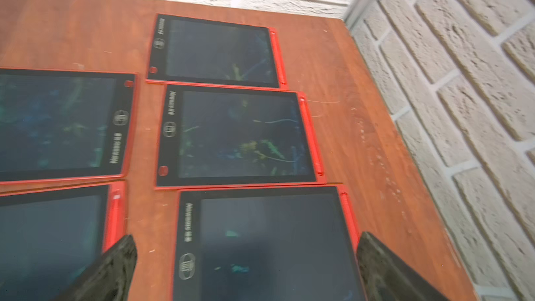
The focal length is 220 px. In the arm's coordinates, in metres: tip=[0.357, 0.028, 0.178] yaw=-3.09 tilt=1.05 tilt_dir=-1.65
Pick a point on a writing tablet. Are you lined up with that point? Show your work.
Writing tablet: at (20, 242)
Going straight down, the gripper lands at: (215, 262)
Gap right in the picture ≈ -0.178 m
Gap up in the picture ≈ 0.010 m
Picture right, in the arm's axes = (cos(yaw), sin(yaw)) = (cos(-3.09), sin(-3.09)) = (-0.999, -0.052)
Picture up, in the arm's axes = (-sin(yaw), cos(yaw)) = (0.052, -0.999)
Move = gap right × picture right + gap up × picture up = -0.178 × (-0.999, -0.052) + 0.010 × (0.052, -0.999) = (0.178, -0.001) m
New position = tip + move = (0.357, 0.028) + (0.178, -0.001) = (0.535, 0.027) m
Length of the move = √(0.178² + (-0.001)²) = 0.178 m
Lined up (within 0.02 m)? 0.178 ≥ 0.02, so no
